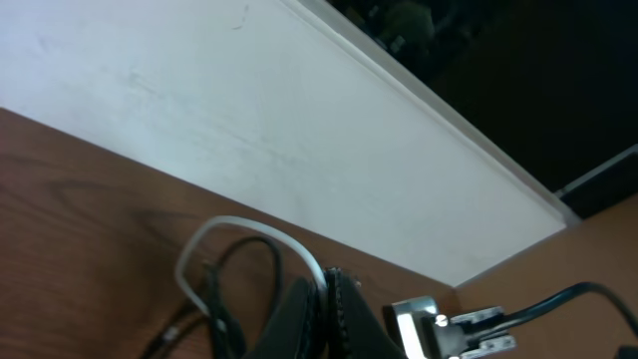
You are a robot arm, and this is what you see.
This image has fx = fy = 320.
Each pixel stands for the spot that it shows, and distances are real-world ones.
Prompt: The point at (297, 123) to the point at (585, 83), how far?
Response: Around 75.4 centimeters.

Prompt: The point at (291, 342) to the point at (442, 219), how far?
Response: Around 73.7 centimeters.

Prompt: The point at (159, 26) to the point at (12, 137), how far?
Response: Around 25.8 centimeters.

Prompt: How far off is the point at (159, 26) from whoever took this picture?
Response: Around 40.6 centimeters.

